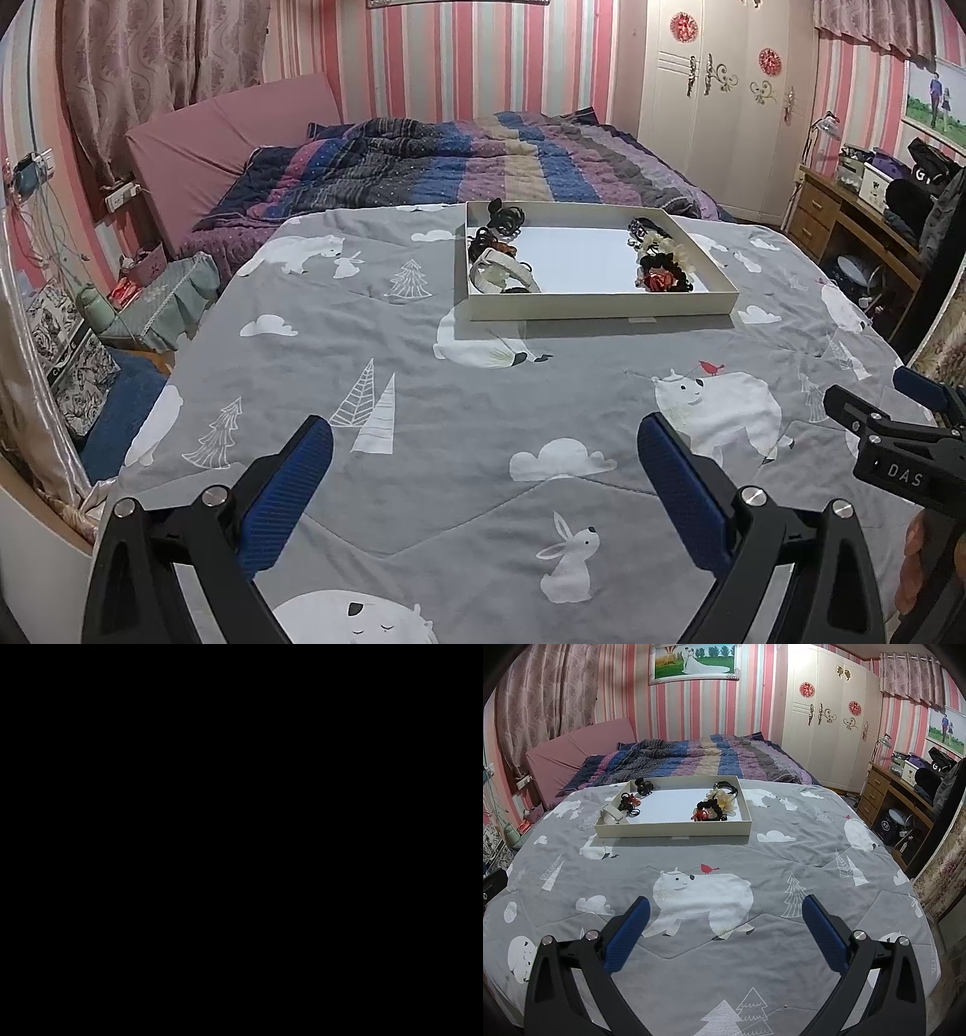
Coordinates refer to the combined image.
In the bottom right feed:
How far from pixel (581, 931) is the white wardrobe at (830, 713)? Answer: 2.86 m
Depth-wise, which is further back, the white wardrobe at (830, 713) or the shallow white tray at (676, 829)? Answer: the white wardrobe
I need to know which is nearer the camera, the grey bear-print quilt at (755, 861) or pixel (687, 754). Answer: the grey bear-print quilt at (755, 861)
Give me the depth of pixel (581, 931). Answer: 0.19 m
Is it the case that pixel (806, 711) is closer to the camera than pixel (816, 856)? Answer: no
